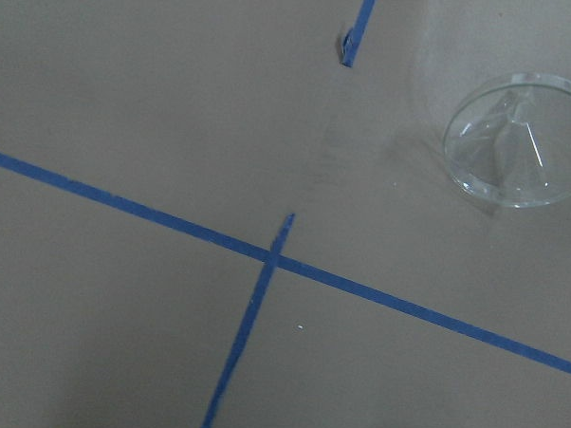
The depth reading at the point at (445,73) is 15.3 inches.
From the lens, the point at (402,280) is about 14.5 inches away.
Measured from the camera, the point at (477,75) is 15.5 inches away.
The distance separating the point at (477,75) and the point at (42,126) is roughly 14.5 inches.
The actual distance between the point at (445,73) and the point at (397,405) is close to 11.3 inches.
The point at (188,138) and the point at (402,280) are 8.3 inches apart.
